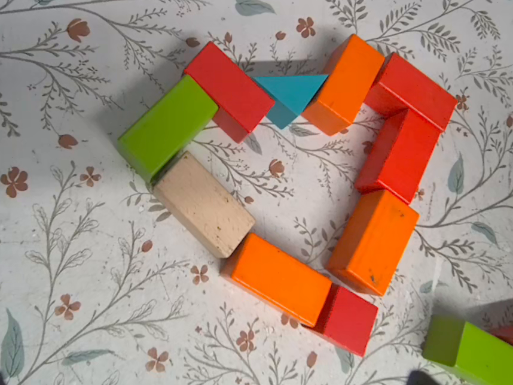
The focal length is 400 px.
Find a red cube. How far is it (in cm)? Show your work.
Position in the image: (349, 321)
Edges: (321, 309), (372, 330)
Apparent size = √((372 - 321)² + (330 - 309)²) = 55 px
Physical size ≈ 3.3 cm
Distance from the camera = focal length × physical size / apparent size = 400 × 3.3 / 55 = 24.0 cm
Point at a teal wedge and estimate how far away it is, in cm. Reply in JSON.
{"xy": [288, 96], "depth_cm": 27.1}
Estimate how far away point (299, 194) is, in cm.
28.7
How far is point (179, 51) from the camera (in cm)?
29.0
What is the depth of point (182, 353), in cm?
25.0
